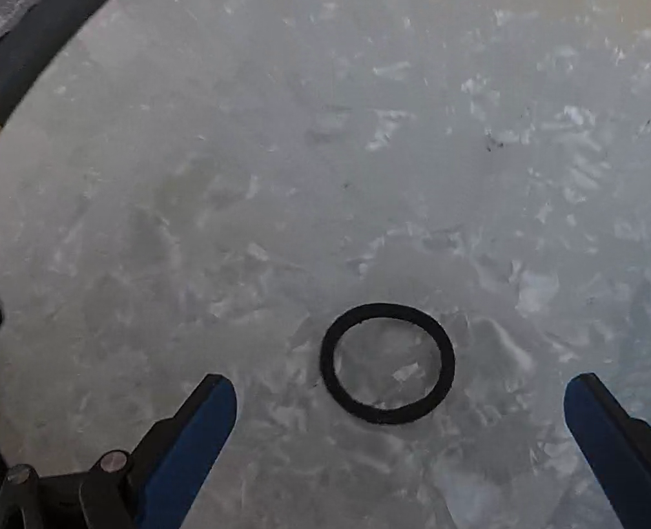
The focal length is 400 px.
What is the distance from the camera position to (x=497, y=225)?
12.9 centimetres

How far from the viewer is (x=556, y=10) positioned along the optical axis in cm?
15.9

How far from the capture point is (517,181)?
13.3cm

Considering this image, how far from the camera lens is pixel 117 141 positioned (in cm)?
18.0

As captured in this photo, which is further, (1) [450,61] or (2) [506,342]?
(1) [450,61]

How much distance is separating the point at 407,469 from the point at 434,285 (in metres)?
0.061

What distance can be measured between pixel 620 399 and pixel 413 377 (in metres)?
0.074

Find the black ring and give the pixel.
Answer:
(387,363)

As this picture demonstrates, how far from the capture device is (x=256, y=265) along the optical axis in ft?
0.467

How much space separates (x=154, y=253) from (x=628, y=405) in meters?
0.188

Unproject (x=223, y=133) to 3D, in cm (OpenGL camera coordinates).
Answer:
(-4.7, 5.7, -16.5)

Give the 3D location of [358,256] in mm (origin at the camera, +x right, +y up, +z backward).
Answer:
(11, 3, -136)

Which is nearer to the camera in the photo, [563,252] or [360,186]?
[563,252]

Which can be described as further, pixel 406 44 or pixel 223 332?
pixel 406 44

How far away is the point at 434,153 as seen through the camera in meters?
0.143

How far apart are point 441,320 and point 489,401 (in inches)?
1.22

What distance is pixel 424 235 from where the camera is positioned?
0.133 metres

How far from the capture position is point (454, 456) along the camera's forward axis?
109mm
